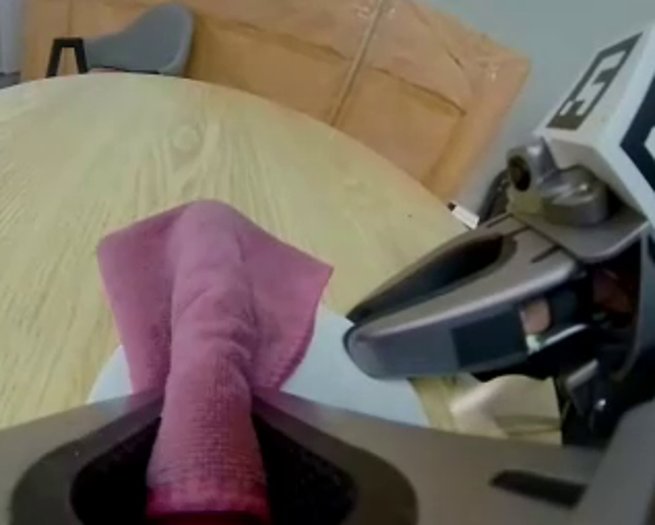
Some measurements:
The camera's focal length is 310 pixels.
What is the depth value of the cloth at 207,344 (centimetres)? 9.5 centimeters.
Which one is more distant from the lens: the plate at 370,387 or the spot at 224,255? The plate at 370,387.
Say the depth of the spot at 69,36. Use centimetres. 80.5 centimeters.
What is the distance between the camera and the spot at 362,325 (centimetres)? 16.3 centimeters.
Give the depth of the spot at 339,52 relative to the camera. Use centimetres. 78.0 centimeters.
